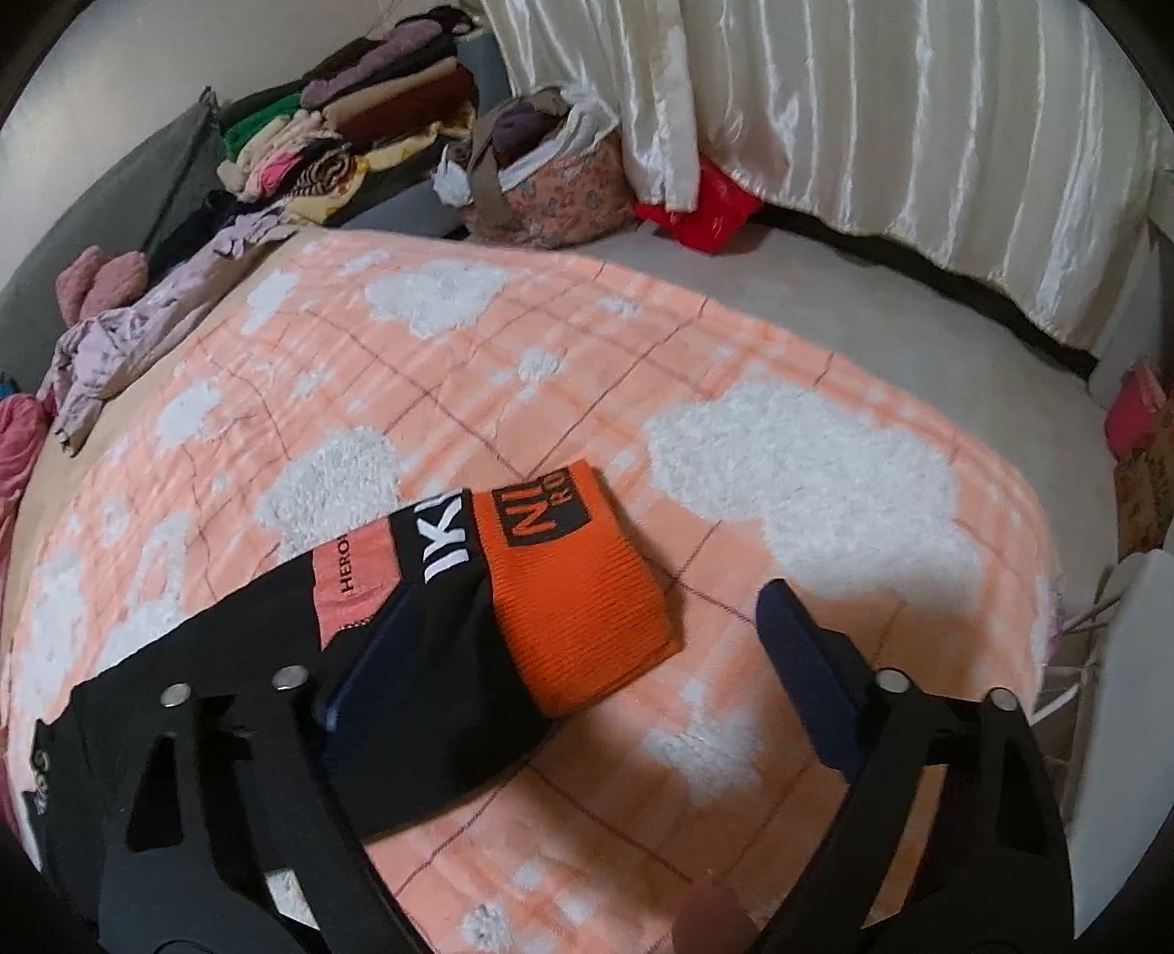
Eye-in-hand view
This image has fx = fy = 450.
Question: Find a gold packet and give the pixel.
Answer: can't see any gold packet

Question: For my lab report, what is the width of the orange cuff?
Answer: 0.053m

